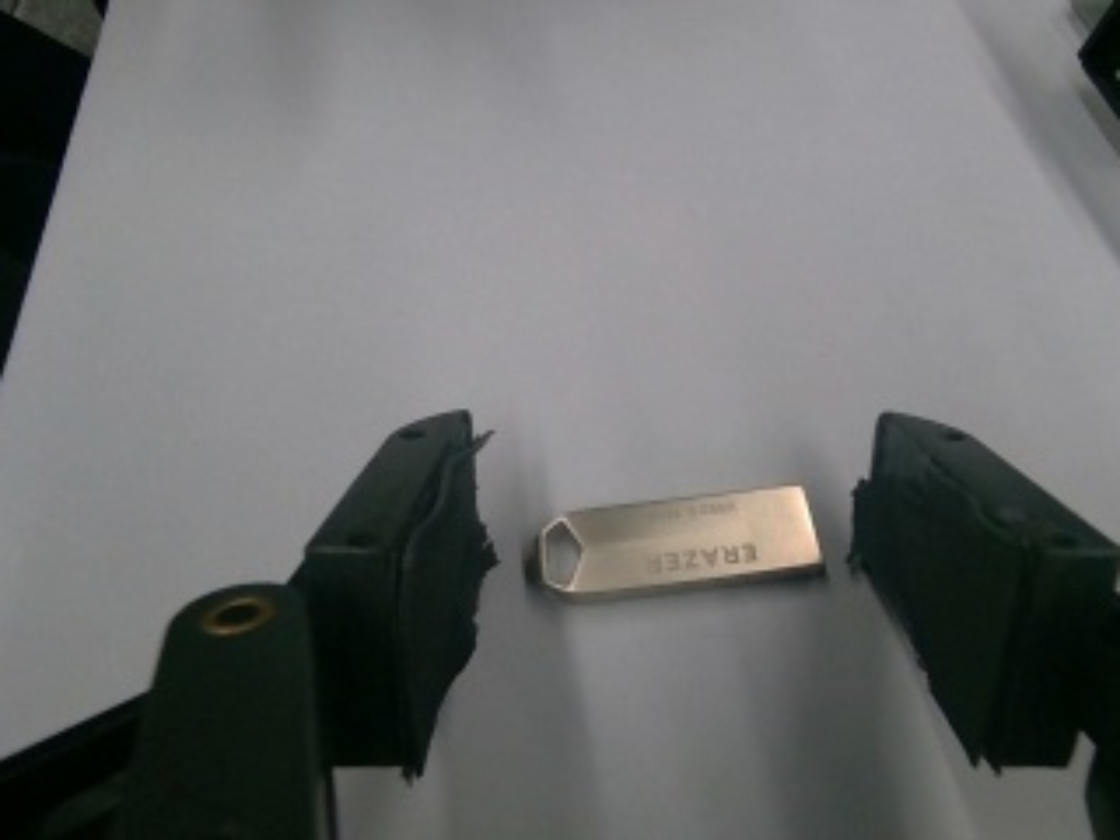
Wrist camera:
- the small silver USB stick est. width: 1.2 centimetres
- the small silver USB stick length estimate: 3.9 centimetres
